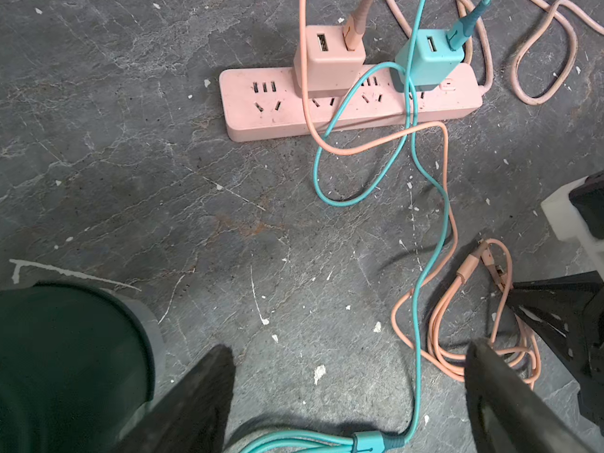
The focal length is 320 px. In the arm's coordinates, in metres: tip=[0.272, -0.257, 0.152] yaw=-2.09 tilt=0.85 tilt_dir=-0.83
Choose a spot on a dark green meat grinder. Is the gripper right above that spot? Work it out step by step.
Dark green meat grinder: pixel (20, 354)
Spot straight below the gripper: (283, 327)
Offset right in the image: about -0.094 m
Offset up in the image: about 0.003 m
Image right, in the arm's axes = (cos(yaw), sin(yaw)) = (cos(-2.09), sin(-2.09)) = (-0.496, -0.868)
Image up, in the arm's axes = (-sin(yaw), cos(yaw)) = (0.868, -0.496)
Move = offset right * image right + offset up * image up = -0.094 * (-0.496, -0.868) + 0.003 * (0.868, -0.496) = (0.049, 0.080) m
Goal = tip + move = (0.272, -0.257) + (0.049, 0.080) = (0.321, -0.177) m
Distance to move = sqrt(0.049^2 + 0.080^2) = 0.094 m
Lined up (within 0.02 m)? 0.094 >= 0.02, so no
